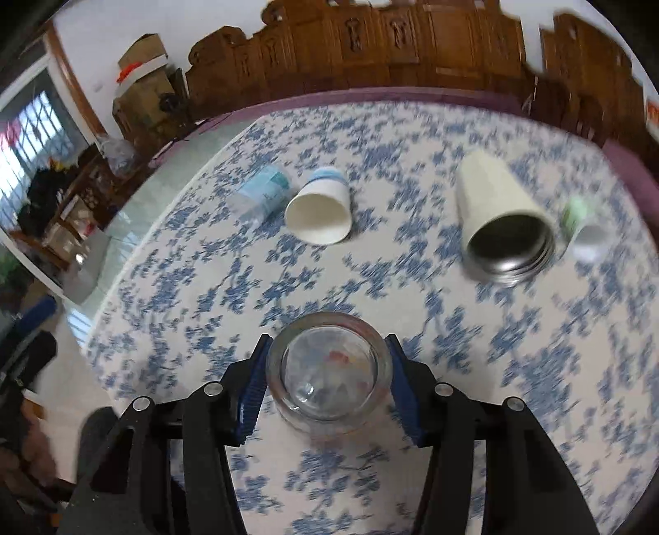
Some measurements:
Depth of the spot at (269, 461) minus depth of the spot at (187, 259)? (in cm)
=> -17.3 centimetres
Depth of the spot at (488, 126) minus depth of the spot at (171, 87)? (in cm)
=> -87.3 centimetres
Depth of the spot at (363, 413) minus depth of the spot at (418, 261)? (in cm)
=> -14.2 centimetres
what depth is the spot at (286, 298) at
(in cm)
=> 26.1 centimetres
